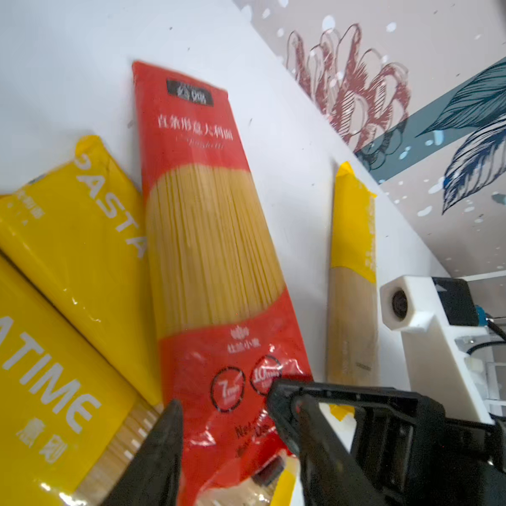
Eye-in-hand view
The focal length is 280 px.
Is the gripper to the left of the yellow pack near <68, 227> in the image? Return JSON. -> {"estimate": false}
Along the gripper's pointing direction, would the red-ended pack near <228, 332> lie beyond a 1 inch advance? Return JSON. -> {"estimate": true}
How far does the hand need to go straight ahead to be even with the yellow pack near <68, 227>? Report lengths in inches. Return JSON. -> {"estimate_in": 3.6}
